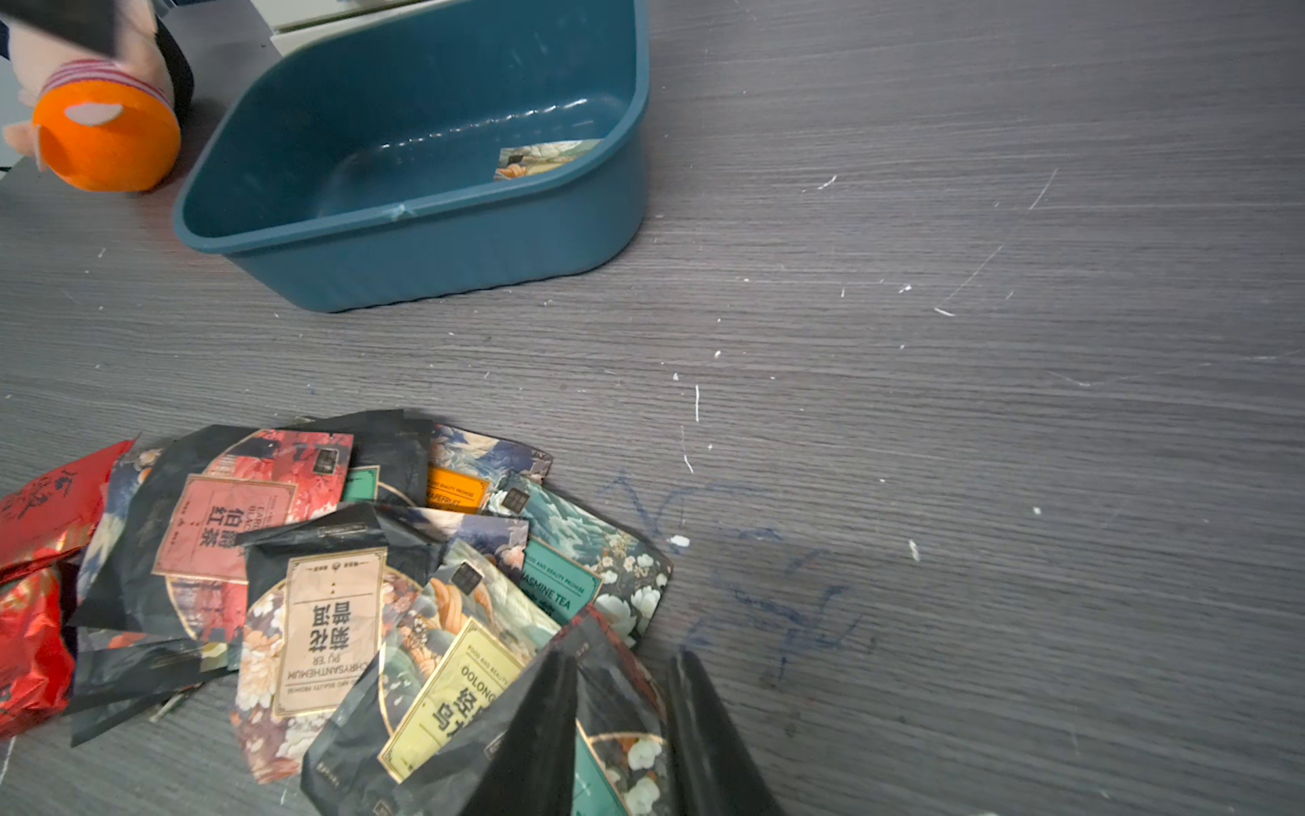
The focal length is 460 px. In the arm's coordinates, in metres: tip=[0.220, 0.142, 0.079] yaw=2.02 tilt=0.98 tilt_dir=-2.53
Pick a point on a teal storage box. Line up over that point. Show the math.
Teal storage box: at (424, 262)
Where the gripper would land: (684, 674)
Gap right in the image ≈ -0.114 m
Gap up in the image ≈ 0.164 m
Image right, in the arm's axes = (cos(yaw), sin(yaw)) = (cos(2.02), sin(2.02)) = (-0.434, 0.901)
Image up, in the arm's axes = (-sin(yaw), cos(yaw)) = (-0.901, -0.434)
Move = gap right * image right + gap up * image up = -0.114 * (-0.434, 0.901) + 0.164 * (-0.901, -0.434) = (-0.098, -0.174) m
New position = tip + move = (0.220, 0.142) + (-0.098, -0.174) = (0.122, -0.032) m
Length of the move = sqrt((-0.098)^2 + (-0.174)^2) = 0.200 m
Lined up already (within 0.02 m)? 0.200 >= 0.02, so no
